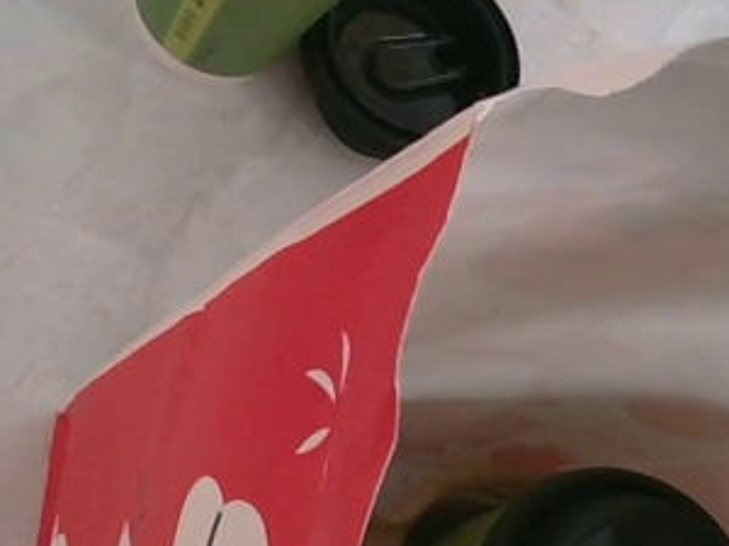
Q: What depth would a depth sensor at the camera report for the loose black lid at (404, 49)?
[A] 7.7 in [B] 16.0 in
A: [B]
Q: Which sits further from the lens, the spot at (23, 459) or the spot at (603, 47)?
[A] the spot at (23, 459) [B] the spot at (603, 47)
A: [B]
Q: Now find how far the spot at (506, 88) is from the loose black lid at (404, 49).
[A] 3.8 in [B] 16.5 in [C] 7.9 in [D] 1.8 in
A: [D]
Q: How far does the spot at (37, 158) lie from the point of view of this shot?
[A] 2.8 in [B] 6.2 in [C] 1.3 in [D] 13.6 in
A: [D]
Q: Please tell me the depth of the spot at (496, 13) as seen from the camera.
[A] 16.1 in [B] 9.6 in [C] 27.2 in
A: [A]
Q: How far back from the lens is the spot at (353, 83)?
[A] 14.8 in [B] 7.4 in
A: [A]
